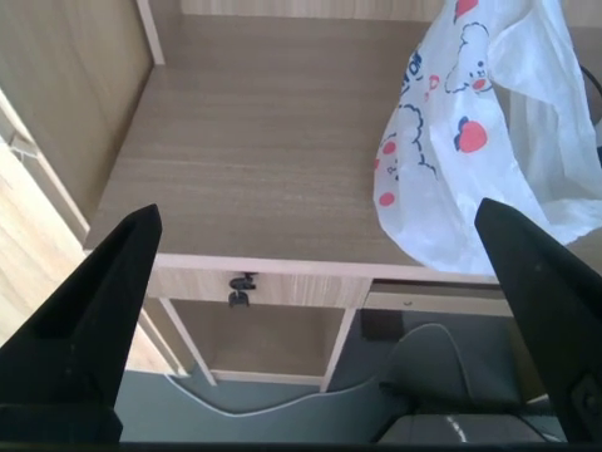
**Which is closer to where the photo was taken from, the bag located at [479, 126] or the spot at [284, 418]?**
bag located at [479, 126]

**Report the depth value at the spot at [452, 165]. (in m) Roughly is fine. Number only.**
0.37

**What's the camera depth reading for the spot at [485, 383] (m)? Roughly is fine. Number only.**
1.07

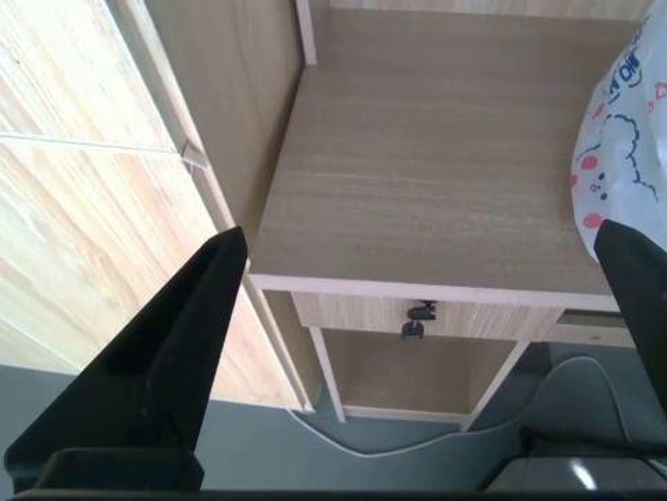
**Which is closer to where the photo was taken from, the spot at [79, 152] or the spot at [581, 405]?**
spot at [79, 152]

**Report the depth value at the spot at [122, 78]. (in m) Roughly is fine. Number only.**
0.33

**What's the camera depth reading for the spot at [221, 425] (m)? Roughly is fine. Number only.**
1.06

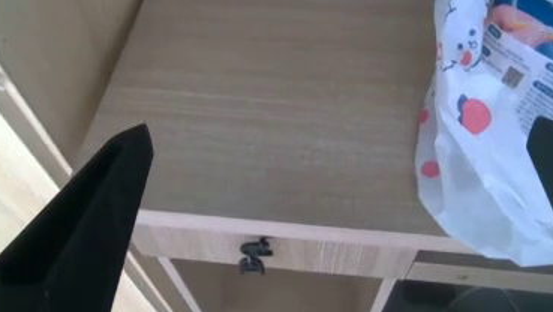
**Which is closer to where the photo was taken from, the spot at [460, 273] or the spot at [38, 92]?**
spot at [38, 92]

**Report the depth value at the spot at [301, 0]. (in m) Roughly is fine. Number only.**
0.57

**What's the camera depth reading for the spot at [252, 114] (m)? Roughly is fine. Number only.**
0.48

